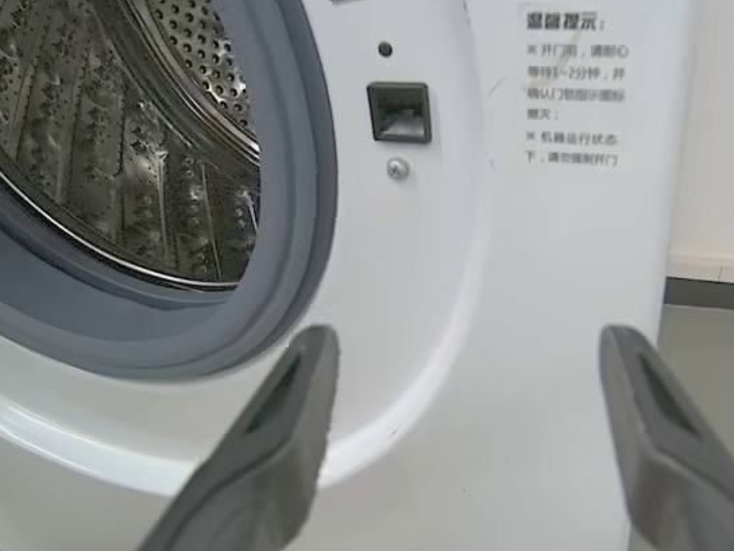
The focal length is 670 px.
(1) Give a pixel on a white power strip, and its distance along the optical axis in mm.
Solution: no white power strip visible
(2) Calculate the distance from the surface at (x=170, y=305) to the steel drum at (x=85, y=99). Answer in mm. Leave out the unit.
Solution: 293
